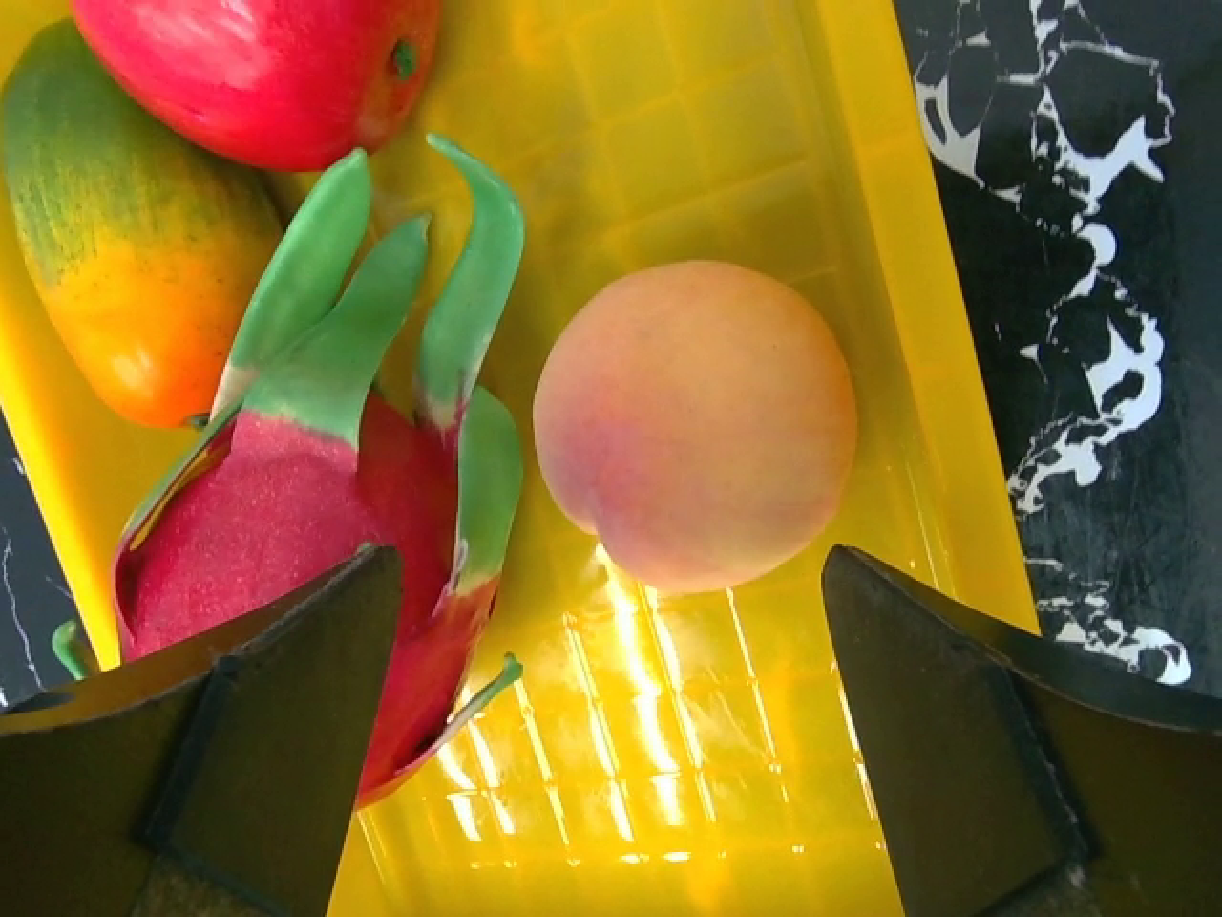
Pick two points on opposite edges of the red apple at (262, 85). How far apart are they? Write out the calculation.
Physical span ≈ 7.0 cm
Opposite edges: (123, 85), (422, 85)
Apparent span = 422 − 123 = 299 px
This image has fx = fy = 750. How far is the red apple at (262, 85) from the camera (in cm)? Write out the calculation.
Depth = focal length × physical span ÷ apparent span = 750 × 7.0 ÷ 299 = 17.6 cm
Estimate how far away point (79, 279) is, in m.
0.19
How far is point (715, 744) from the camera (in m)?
0.23
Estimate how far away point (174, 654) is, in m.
0.09
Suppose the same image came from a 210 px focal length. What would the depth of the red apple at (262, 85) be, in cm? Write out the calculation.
Depth = focal length × physical span ÷ apparent span = 210 × 7.0 ÷ 299 = 4.9 cm
